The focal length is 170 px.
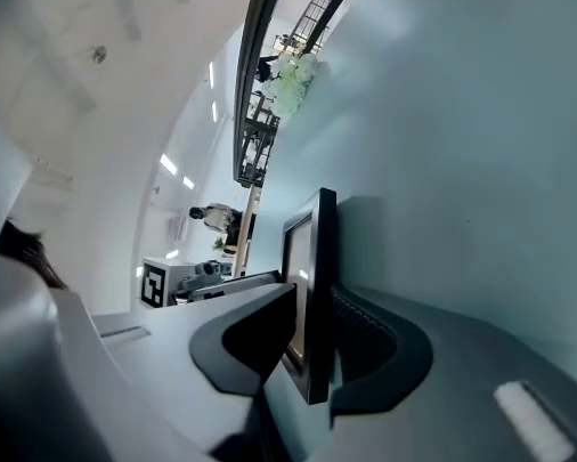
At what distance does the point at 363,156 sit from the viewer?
11.2 cm

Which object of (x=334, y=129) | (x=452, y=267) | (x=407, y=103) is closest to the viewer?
(x=452, y=267)

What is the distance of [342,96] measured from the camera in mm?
154

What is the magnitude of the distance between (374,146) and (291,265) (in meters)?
0.123

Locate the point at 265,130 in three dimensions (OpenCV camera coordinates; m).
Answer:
(-0.169, -0.645, 1.003)

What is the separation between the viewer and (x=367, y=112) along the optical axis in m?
0.109

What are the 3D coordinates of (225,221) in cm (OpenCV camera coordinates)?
(-89.8, -11.3, 241.6)

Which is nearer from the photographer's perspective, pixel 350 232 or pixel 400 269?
pixel 400 269

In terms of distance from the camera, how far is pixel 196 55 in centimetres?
225.6

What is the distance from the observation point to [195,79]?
2.342 meters

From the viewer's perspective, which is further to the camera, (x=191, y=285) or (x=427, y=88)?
(x=191, y=285)

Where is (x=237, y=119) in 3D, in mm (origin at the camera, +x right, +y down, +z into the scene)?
(-329, -660, 898)

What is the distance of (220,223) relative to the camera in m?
2.448

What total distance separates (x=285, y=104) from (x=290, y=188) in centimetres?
24.2

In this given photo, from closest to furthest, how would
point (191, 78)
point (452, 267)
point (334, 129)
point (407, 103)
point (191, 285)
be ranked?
point (452, 267)
point (407, 103)
point (334, 129)
point (191, 285)
point (191, 78)

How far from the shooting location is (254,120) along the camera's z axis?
3.155 feet

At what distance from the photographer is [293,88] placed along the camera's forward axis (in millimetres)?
310

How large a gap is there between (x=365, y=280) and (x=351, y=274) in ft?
0.051

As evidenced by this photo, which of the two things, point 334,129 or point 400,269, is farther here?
point 334,129

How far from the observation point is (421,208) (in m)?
0.065

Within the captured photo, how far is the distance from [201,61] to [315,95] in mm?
4217

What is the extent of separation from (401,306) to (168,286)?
22.7 centimetres

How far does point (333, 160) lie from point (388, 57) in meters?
0.110
